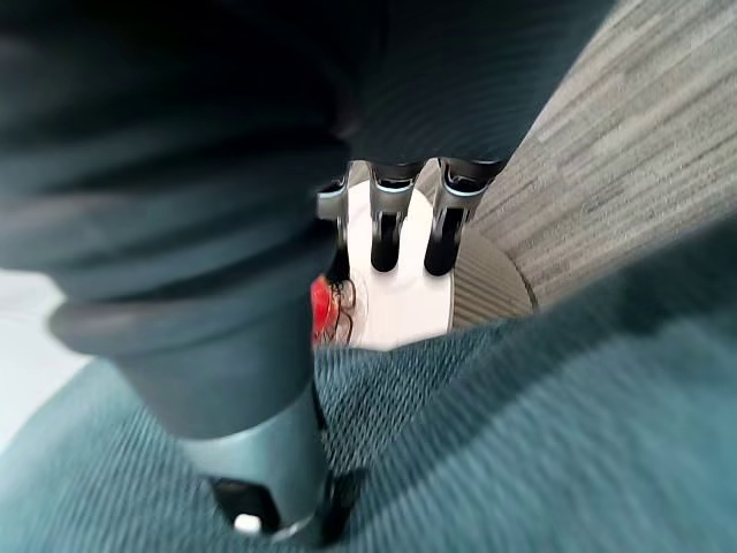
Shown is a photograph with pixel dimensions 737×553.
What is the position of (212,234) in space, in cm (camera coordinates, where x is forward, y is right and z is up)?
(5.0, -2.1, 0.8)

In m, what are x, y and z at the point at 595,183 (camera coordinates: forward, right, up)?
(0.644, 0.436, 0.198)

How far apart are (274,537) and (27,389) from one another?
0.881 meters

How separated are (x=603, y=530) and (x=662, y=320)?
4.1cm

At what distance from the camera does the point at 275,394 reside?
2.59 inches

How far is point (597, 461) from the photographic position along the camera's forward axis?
0.223ft

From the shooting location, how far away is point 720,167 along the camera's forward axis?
0.512 meters

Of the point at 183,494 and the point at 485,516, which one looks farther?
the point at 183,494

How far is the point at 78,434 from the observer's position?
0.127 m

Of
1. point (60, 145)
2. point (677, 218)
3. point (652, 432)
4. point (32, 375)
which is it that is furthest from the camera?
point (32, 375)

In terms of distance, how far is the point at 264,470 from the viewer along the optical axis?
7.0 cm

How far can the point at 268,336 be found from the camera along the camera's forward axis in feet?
0.200

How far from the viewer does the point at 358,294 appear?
0.566m

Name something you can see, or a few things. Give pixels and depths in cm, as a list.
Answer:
- fabric (484, 462): 7.6 cm

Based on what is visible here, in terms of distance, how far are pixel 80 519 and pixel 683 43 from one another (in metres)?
0.891

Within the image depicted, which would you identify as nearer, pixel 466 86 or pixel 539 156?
pixel 466 86

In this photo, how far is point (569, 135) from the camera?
27.09 inches

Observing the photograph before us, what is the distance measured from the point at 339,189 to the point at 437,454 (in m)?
0.092
